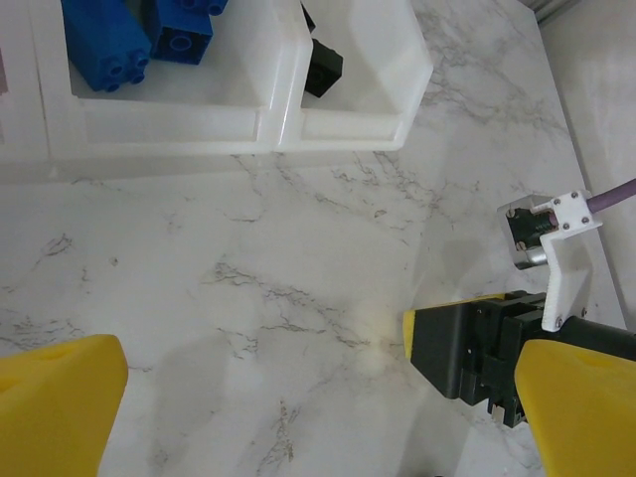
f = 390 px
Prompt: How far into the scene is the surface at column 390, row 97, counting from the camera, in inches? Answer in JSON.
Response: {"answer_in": 12.2}

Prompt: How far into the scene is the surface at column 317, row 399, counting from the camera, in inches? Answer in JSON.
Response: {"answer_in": 9.8}

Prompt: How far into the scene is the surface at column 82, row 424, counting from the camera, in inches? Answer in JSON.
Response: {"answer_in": 3.2}

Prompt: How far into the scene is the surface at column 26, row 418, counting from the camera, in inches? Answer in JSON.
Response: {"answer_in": 2.6}

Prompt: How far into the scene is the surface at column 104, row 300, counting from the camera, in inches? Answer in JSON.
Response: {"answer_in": 7.9}

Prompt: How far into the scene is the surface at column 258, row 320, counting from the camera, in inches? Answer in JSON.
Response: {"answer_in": 9.6}

